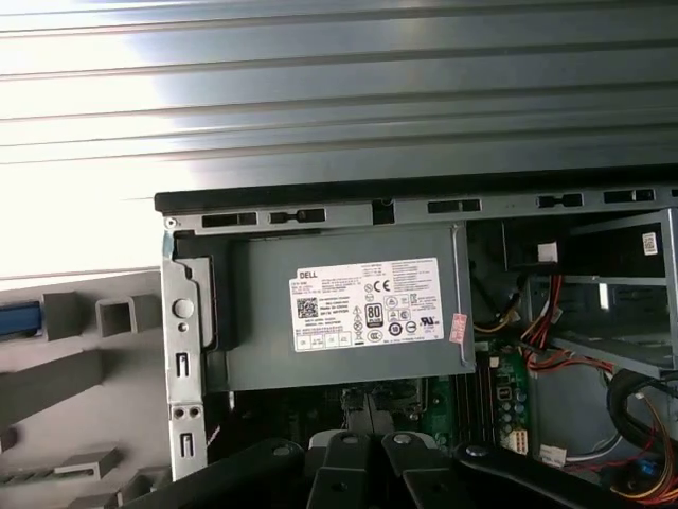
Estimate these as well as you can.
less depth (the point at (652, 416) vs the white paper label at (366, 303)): the white paper label at (366, 303)
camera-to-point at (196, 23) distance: 374 mm
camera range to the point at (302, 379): 215 mm
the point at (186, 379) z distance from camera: 198 mm
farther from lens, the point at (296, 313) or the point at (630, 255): the point at (630, 255)
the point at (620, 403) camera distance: 313 mm
